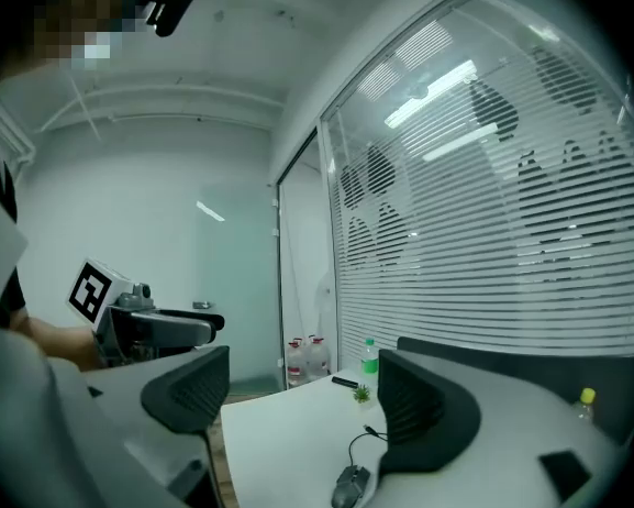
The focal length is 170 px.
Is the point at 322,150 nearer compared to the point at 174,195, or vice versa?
the point at 322,150

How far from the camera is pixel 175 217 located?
1.320 meters

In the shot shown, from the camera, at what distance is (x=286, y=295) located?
1699 millimetres

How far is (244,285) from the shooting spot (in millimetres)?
1478

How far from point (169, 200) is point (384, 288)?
6.664ft

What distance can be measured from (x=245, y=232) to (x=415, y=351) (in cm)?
161.8

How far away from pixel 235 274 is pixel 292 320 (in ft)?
2.749

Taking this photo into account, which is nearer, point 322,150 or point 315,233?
point 322,150

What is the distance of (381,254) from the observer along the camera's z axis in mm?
674

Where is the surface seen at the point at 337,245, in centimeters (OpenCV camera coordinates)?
(11.2, -4.4, 88.3)

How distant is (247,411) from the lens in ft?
1.311

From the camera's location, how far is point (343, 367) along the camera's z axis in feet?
2.474

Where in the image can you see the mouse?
(351, 487)

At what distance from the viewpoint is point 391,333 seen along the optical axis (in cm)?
57.6

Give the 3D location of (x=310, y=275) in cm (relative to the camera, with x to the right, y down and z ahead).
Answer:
(-8.0, 26.3, 200.6)

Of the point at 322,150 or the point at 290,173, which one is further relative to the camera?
the point at 290,173

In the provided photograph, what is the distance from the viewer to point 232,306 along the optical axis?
140.4cm

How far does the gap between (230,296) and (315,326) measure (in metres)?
1.080
